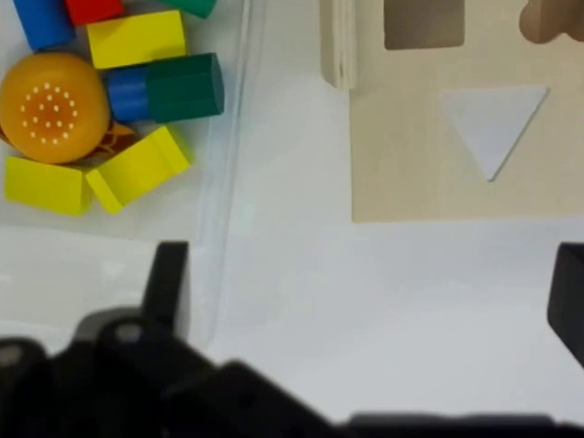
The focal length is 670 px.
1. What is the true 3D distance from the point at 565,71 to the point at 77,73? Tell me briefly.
roughly 26.5 centimetres
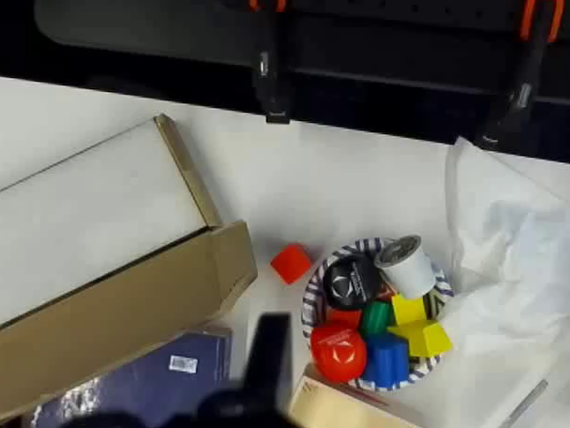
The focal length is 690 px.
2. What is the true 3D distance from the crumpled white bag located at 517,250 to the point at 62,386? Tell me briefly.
roughly 43.0 centimetres
